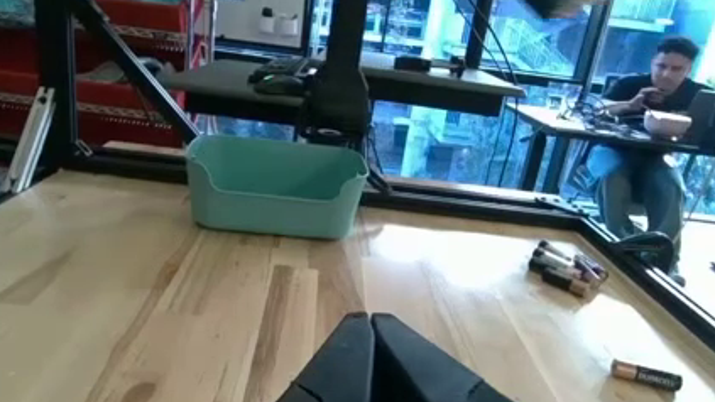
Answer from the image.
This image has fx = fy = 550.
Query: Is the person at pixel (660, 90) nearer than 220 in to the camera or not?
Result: yes
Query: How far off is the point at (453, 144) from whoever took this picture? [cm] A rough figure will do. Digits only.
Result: 329
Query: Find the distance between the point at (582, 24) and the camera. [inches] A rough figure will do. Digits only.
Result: 142
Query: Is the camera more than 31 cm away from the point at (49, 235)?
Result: yes
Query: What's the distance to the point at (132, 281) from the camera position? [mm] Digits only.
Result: 465
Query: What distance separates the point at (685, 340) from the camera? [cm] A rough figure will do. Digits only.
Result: 52
